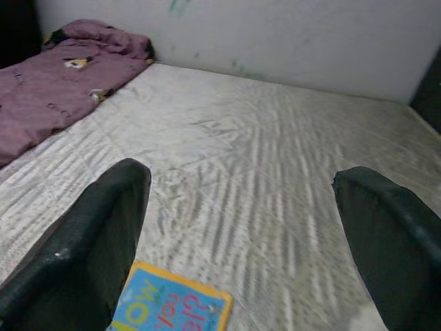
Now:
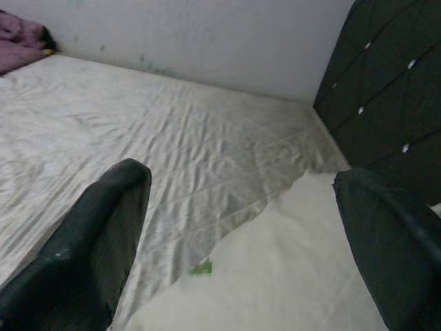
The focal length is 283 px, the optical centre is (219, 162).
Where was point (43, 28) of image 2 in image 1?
[148, 40]
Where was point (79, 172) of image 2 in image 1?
[232, 178]
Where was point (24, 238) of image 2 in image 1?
[219, 241]
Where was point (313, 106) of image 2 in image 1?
[411, 105]
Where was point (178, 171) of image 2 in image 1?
[314, 176]
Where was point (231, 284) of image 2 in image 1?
out of view
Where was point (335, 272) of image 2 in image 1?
out of view
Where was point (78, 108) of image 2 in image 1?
[199, 115]
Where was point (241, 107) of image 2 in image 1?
[340, 109]
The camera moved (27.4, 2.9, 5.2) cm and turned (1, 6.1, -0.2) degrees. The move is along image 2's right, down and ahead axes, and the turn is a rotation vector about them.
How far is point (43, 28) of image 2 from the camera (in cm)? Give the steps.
Match in image 1: (148, 40)
Lens distortion: small
With the camera's turn undone = (148, 40) rotated by (-1, -6.1, 0.2) degrees = (116, 42)
Disparity in x = 116 − 43 = 73 px
Pixels from centre = 116 − 219 = -103 px
Depth = (focal length × move right − pixels from centre × move ahead) / disparity = (283 × 27.4 − (-103) × 5.2) / 73 = (7754.2 − (-535.6)) / 73 = 8289.8 / 73 = 113.6 cm
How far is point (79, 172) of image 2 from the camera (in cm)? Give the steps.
Match in image 1: (232, 178)
Lens distortion: small
With the camera's turn undone = (232, 178) rotated by (-1, -6.1, 0.2) degrees = (202, 183)
Disparity in x = 202 − 79 = 123 px
Pixels from centre = 202 − 219 = -17 px
Depth = (focal length × move right − pixels from centre × move ahead) / disparity = (283 × 27.4 − (-17) × 5.2) / 123 = (7754.2 − (-88.4)) / 123 = 7842.6 / 123 = 63.8 cm
